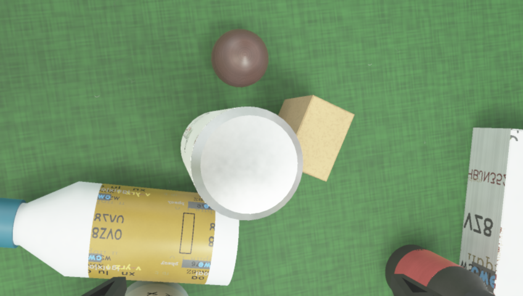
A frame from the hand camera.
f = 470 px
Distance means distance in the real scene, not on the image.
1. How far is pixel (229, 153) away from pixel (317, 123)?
0.092 meters
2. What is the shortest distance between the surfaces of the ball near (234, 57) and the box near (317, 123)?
0.026 meters
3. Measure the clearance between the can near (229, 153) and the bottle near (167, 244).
0.004 meters
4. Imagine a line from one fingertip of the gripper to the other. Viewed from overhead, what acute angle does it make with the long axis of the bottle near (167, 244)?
8°
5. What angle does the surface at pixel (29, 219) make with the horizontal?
38°
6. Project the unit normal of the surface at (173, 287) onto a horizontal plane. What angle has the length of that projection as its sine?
90°
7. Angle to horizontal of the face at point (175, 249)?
2°
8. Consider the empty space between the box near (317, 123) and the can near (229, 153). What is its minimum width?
0.007 meters
